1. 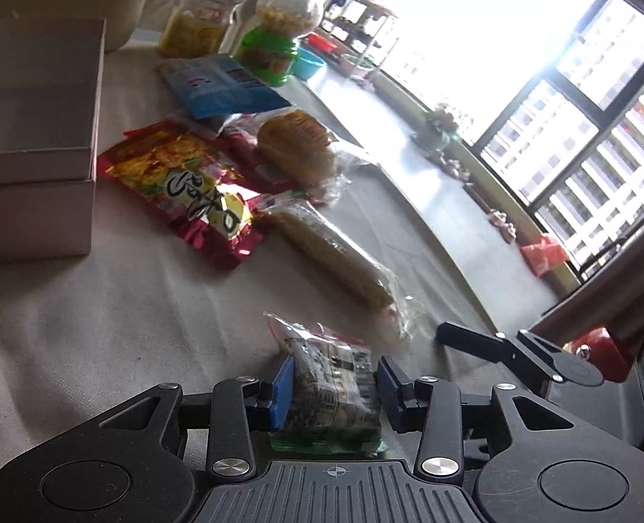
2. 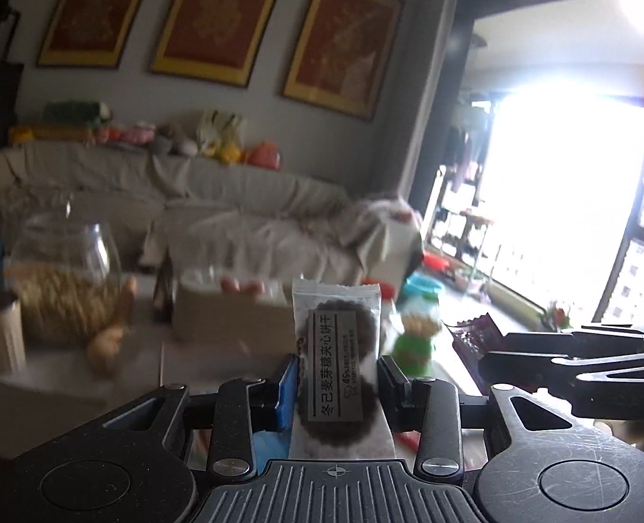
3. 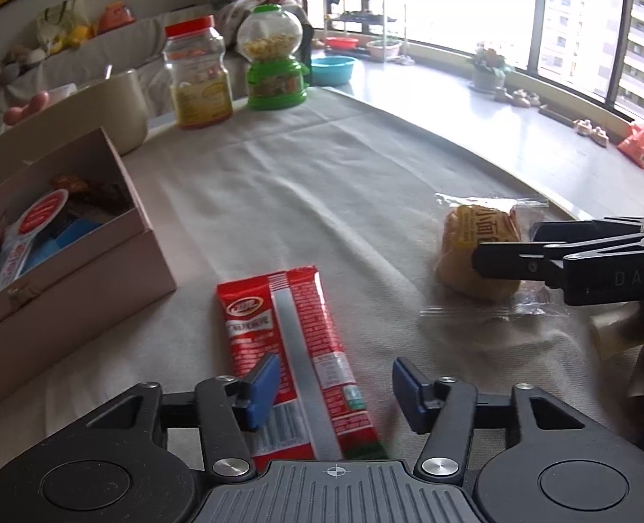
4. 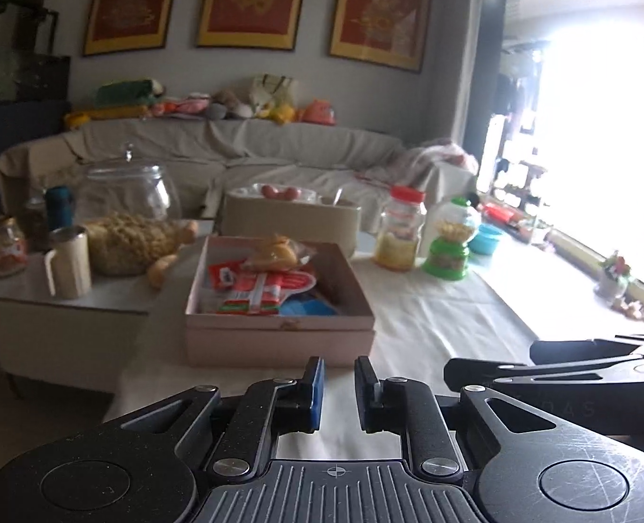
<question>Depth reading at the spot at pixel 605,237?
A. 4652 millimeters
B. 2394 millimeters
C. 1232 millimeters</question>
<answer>B.</answer>
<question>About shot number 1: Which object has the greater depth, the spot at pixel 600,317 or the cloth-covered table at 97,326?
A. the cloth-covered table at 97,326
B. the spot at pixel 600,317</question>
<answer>B.</answer>
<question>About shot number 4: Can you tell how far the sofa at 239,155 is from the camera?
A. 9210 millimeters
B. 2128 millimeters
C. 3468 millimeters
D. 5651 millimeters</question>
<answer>B.</answer>
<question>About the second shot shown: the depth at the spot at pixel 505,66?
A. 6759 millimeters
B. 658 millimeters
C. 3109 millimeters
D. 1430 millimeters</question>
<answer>C.</answer>
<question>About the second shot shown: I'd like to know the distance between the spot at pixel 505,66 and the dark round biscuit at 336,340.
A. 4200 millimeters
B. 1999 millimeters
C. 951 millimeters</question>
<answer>A.</answer>
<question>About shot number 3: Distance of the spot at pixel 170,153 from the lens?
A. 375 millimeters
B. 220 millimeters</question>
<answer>A.</answer>
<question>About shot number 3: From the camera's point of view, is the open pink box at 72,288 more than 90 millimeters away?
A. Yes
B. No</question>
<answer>A.</answer>
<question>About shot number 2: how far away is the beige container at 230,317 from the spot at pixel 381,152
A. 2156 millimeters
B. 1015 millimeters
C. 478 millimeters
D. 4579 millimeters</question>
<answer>A.</answer>
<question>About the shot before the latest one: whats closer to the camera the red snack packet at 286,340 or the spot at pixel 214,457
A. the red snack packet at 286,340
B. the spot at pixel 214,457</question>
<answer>B.</answer>
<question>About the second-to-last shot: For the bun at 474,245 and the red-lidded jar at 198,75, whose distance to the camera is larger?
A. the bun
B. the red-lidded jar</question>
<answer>B.</answer>
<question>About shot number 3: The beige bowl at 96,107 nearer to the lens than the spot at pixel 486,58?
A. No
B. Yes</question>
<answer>B.</answer>
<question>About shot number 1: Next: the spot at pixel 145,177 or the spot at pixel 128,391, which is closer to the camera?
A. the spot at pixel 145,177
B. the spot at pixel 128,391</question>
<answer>B.</answer>
